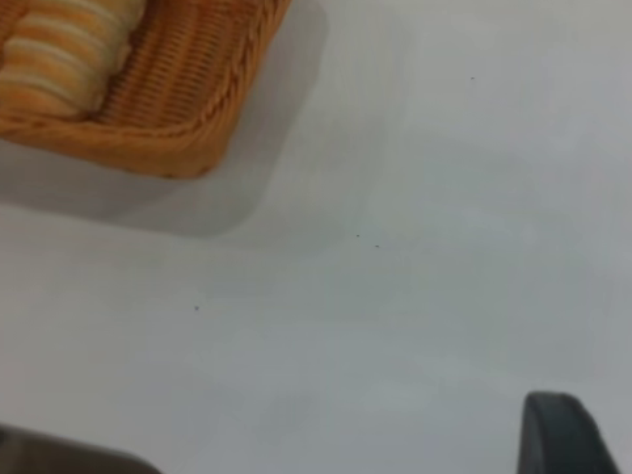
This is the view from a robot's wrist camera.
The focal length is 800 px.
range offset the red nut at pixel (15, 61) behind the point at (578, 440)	Can't see any red nut
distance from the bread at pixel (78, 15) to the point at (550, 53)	30.0 cm
